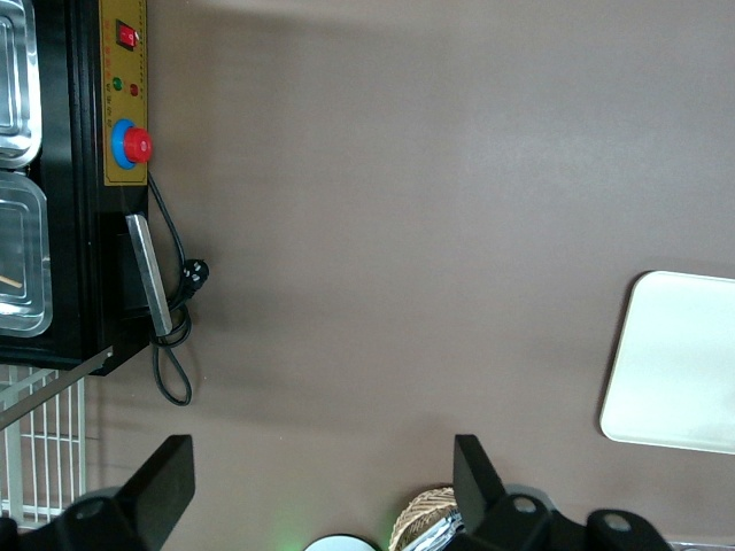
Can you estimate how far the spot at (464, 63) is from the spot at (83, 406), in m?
0.725 m
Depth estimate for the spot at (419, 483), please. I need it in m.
0.678 m
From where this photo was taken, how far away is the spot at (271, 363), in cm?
64.3 cm
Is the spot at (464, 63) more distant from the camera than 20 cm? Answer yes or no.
yes
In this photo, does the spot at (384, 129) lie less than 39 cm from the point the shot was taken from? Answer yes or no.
no
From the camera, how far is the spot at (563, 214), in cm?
58.4 cm
